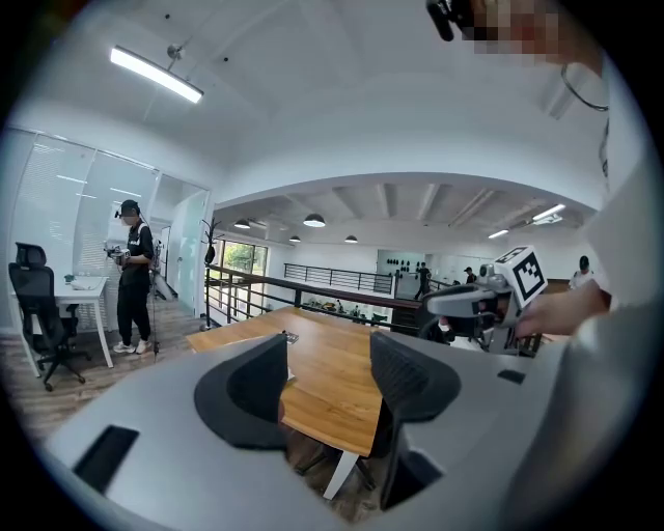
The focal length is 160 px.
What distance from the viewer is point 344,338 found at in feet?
3.20

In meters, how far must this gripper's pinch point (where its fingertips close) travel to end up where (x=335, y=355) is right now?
0.81

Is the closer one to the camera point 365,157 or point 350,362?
point 350,362

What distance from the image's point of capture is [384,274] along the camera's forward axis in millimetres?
6241

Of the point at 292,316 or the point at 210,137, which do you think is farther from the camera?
the point at 210,137

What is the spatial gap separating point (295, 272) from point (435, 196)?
20.686 feet

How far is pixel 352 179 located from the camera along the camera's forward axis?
1.52 metres

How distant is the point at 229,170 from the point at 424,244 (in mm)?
6356

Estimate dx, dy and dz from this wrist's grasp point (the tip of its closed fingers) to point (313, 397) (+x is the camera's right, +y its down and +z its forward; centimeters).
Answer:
(-7.1, 45.3, 35.9)

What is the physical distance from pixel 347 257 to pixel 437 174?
5560 mm

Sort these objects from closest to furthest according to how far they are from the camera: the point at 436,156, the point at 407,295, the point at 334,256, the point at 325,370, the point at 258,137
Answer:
the point at 325,370
the point at 436,156
the point at 258,137
the point at 407,295
the point at 334,256

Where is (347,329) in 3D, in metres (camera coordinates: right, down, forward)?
(0.122, 0.517, 1.122)

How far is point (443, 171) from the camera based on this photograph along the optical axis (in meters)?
1.12

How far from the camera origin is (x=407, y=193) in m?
3.97

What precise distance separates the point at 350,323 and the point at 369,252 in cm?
537.2

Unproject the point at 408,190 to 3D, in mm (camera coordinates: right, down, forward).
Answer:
(2108, -1929, 3816)

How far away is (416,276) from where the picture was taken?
18.927 feet

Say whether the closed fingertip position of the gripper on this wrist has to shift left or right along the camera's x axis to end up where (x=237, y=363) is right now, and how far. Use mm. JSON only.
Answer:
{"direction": "left", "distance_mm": 48}

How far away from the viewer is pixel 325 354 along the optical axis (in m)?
0.77

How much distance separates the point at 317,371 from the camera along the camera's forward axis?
621 mm

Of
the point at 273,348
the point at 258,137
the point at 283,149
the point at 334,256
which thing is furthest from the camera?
the point at 334,256

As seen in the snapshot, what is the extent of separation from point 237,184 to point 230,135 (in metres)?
1.27

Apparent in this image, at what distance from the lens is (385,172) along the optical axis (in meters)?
1.32

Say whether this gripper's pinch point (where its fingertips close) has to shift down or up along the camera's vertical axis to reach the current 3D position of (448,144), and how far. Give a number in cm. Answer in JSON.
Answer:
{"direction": "up", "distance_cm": 117.8}

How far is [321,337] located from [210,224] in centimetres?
269.4

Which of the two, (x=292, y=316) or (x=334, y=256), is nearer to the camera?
(x=292, y=316)

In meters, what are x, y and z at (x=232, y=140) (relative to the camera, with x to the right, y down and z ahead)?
(-1.927, -2.376, 2.331)
